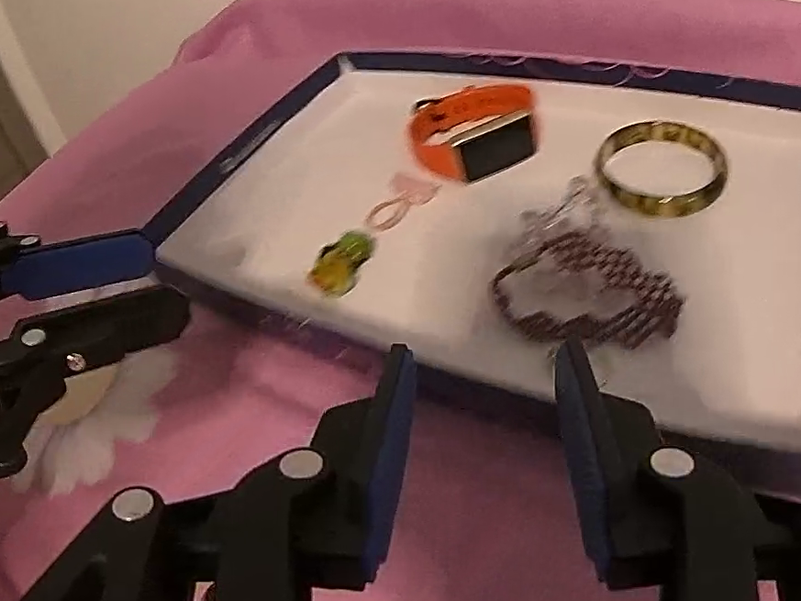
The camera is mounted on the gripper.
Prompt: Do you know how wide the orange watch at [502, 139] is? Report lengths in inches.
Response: 2.4

